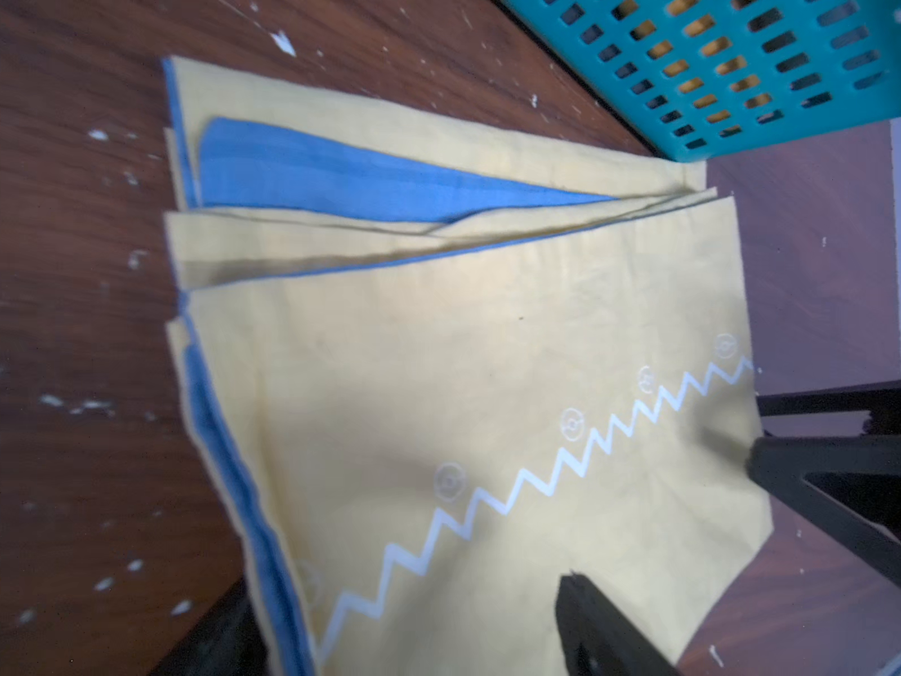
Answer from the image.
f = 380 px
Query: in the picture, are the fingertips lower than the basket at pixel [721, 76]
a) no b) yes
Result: b
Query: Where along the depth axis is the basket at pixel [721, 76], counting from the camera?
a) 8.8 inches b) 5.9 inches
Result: b
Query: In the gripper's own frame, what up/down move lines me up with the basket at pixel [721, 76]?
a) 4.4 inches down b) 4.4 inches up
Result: b
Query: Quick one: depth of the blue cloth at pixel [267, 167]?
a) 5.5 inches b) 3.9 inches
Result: b
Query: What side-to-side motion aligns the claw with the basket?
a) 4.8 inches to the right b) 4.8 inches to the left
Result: a
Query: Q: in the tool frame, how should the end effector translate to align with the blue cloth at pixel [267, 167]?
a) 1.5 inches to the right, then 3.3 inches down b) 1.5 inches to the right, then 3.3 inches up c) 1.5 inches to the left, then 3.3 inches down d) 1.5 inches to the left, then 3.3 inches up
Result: d
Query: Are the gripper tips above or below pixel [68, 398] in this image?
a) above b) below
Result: b
